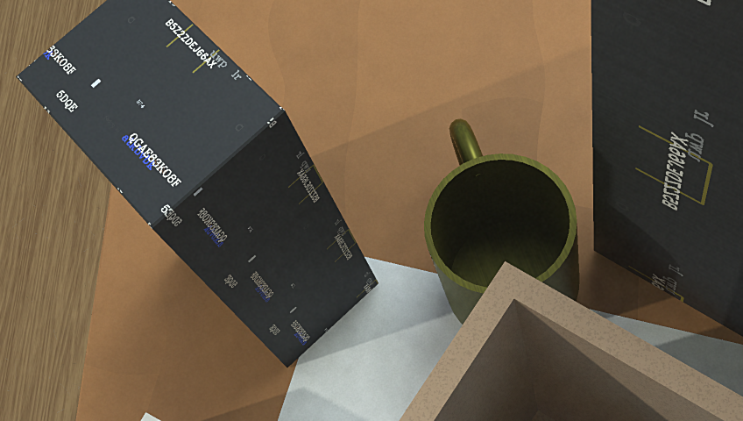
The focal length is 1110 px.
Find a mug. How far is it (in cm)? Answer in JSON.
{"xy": [499, 224], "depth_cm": 56.7}
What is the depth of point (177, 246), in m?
0.411
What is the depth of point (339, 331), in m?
0.565
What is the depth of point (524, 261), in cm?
55.7
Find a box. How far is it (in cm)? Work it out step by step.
Location: (206, 167)
Edge pixels: (149, 224), (278, 105)
Size in pixels = √((278 − 149)² + (224 − 105)²) = 176 px
Real size ≈ 6.2 cm
Depth = focal length × real size / size in pixels = 1110 × 6.2 / 176 = 39.1 cm
